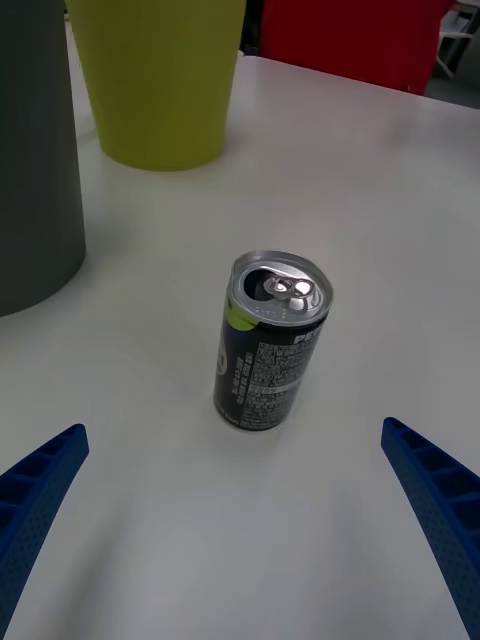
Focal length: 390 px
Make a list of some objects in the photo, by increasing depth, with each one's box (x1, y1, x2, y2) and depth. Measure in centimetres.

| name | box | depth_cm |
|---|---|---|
| black soda can | [214, 251, 333, 431] | 18.5 |
| dark gray bin | [0, 0, 85, 315] | 27.7 |
| yellow-green bin | [67, 0, 245, 170] | 38.2 |
| red chair | [261, 0, 453, 94] | 75.9 |

